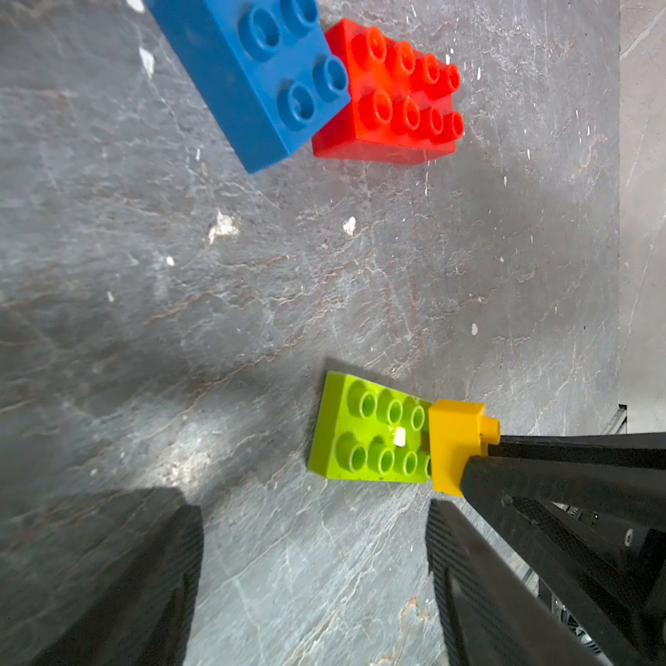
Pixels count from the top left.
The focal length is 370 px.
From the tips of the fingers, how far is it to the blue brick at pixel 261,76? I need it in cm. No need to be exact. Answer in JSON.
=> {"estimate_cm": 10}
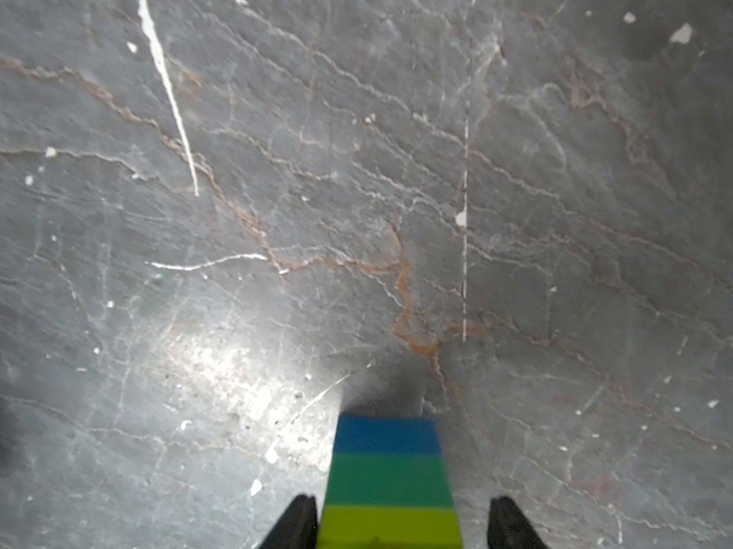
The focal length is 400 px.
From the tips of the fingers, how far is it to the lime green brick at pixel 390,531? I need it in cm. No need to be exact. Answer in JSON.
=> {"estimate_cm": 1}
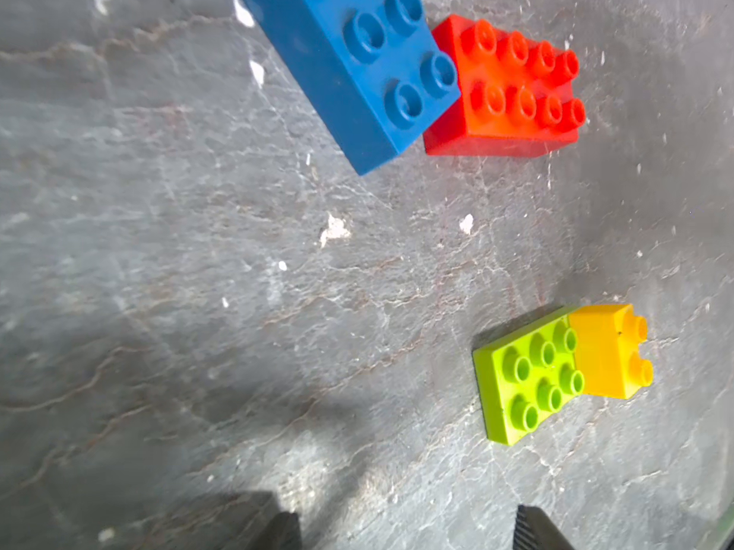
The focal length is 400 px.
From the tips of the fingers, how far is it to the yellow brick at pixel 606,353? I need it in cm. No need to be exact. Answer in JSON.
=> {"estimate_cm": 10}
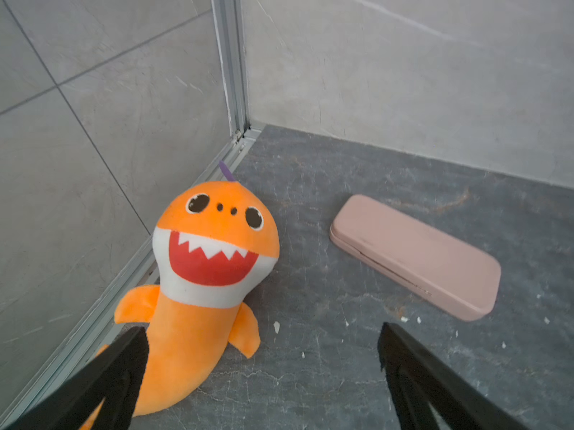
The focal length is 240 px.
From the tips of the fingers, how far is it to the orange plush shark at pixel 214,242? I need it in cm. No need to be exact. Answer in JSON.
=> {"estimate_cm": 11}
